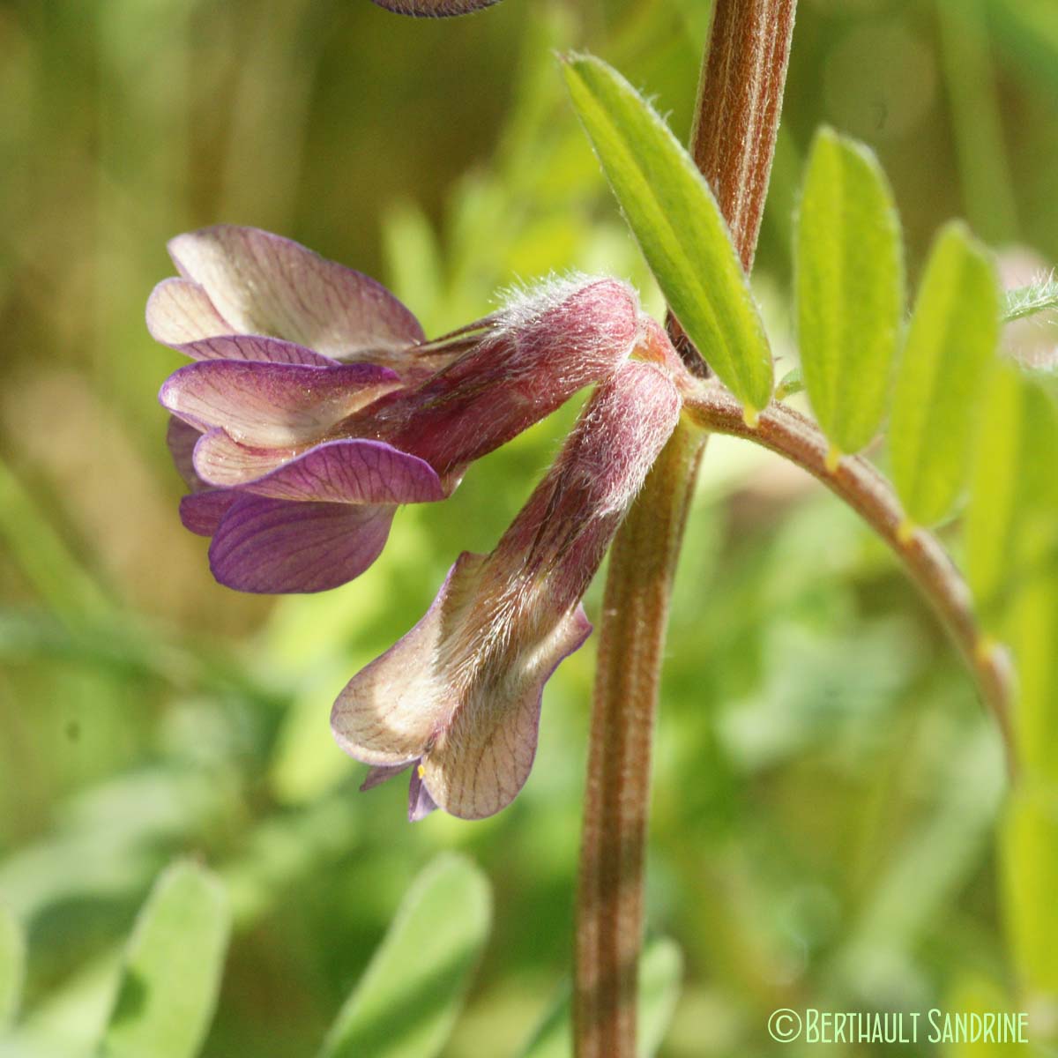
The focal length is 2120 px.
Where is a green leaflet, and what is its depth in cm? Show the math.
Position in the image: (676, 227)
Endpoints: (584, 55), (765, 404)
Size in the image = sqrt((765 - 584)^2 + (404 - 55)^2) = 393 px
True size ≈ 1.4 cm
Depth = focal length * true size / size in the image = 2120 * 1.4 / 393 = 7.6 cm
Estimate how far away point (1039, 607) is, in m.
0.070
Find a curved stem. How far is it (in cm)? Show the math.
Position in the image: (883, 523)
Endpoints: (715, 383), (1014, 771)
Size in the image = sqrt((1014 - 715)^2 + (771 - 383)^2) = 490 px
True size ≈ 1.9 cm
Depth = focal length * true size / size in the image = 2120 * 1.9 / 490 = 8.2 cm
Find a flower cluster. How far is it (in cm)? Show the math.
Position in the image: (392, 438)
Endpoints: (227, 227), (532, 756)
Size in the image = sqrt((532 - 227)^2 + (756 - 227)^2) = 611 px
True size ≈ 2.2 cm
Depth = focal length * true size / size in the image = 2120 * 2.2 / 611 = 7.6 cm
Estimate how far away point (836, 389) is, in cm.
7.6
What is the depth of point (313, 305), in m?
0.083
